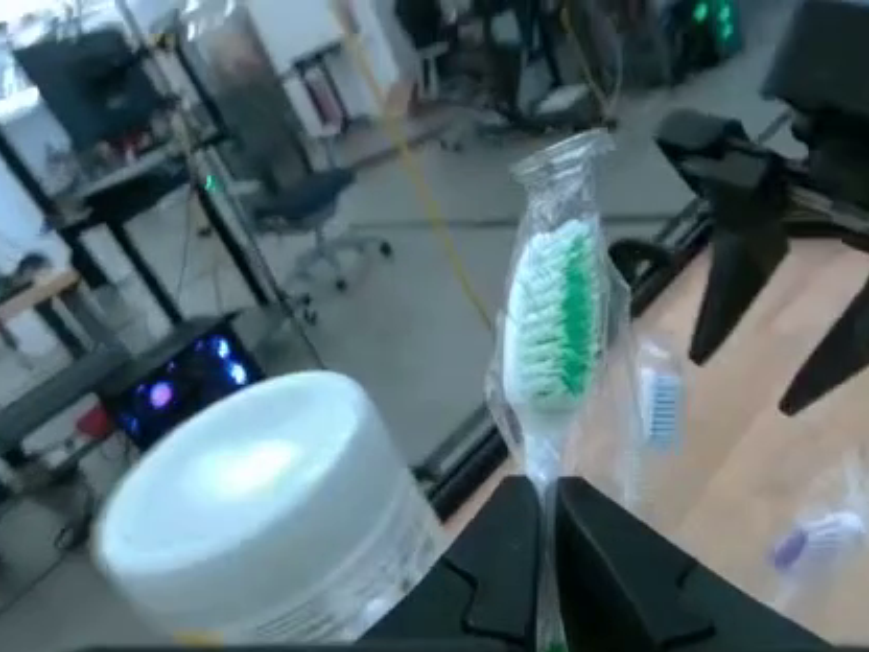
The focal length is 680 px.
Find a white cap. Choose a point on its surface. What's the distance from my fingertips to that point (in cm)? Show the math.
Where the fingertips would meet: pixel (542, 501), depth ≈ 11.0 cm
White cap: pixel (245, 513), depth ≈ 20.7 cm
Ahead = object depth - fingertip depth = 20.7 - 11.0 = 9.7 cm
Right of the fingertips ≈ -8.2 cm
Down from the fingertips ≈ 2.1 cm
Total distance = √(ahead² + right² + down²) = √(9.7² + (-8.2)² + 2.1²) = 12.9 cm
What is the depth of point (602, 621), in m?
0.076
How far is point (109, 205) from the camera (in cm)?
266.6
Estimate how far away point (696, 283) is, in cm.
64.6
